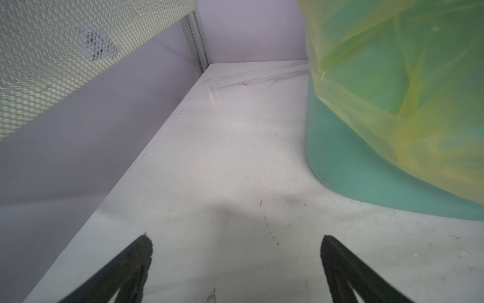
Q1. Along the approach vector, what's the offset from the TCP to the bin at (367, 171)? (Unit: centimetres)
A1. The bin at (367, 171): 4.3 cm.

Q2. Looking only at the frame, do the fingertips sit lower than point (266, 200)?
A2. Yes.

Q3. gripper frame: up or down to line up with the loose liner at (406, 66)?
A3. Shift up.

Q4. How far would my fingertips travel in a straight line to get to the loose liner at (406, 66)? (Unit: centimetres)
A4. I estimate 11.0 cm.

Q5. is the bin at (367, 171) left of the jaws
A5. No.

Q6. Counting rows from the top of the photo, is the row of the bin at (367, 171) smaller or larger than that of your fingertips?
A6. The row number is smaller for the bin at (367, 171).

